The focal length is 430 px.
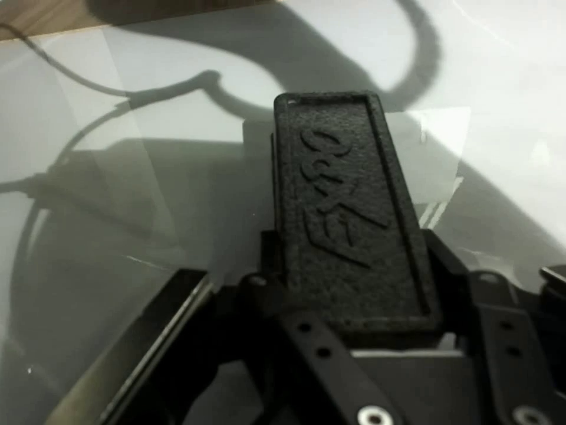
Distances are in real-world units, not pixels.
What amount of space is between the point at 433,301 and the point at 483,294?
18 mm

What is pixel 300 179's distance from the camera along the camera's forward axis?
164 millimetres

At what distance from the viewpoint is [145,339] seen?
95mm

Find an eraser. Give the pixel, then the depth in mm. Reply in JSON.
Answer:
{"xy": [341, 176], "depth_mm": 164}

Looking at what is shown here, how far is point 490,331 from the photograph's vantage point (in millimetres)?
95

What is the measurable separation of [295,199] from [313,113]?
0.05 metres

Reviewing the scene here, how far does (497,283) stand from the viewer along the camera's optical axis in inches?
4.85

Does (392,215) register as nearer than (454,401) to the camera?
No

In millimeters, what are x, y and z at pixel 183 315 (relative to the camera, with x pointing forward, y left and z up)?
(104, 24, -25)

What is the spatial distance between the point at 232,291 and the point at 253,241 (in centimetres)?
11.5

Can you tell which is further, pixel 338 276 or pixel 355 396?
pixel 338 276

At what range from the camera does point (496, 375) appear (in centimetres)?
7.9

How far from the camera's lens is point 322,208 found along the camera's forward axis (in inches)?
6.03

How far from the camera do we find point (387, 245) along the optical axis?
5.74 inches

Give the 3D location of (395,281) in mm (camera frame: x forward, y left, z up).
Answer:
(138, -36, -22)

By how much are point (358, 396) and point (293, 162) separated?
0.11 metres

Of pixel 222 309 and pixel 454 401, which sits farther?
pixel 222 309

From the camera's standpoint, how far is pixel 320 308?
13.1cm
